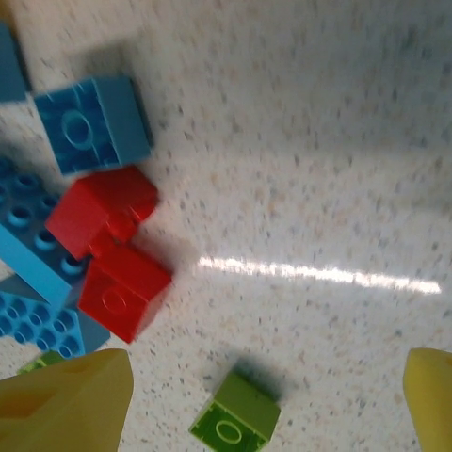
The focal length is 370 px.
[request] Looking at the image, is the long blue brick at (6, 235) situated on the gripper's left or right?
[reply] left
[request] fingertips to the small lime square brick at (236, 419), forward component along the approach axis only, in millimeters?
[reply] 44 millimeters
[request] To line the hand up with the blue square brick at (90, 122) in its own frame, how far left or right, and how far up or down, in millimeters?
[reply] 64 millimeters left / 48 millimeters up
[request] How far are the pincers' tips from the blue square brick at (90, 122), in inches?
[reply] 4.2 inches
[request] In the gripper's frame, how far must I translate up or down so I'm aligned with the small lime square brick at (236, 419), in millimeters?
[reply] 80 millimeters down
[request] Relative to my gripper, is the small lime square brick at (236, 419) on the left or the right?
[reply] left
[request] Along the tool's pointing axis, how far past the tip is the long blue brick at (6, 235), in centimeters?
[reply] 7.3 centimeters
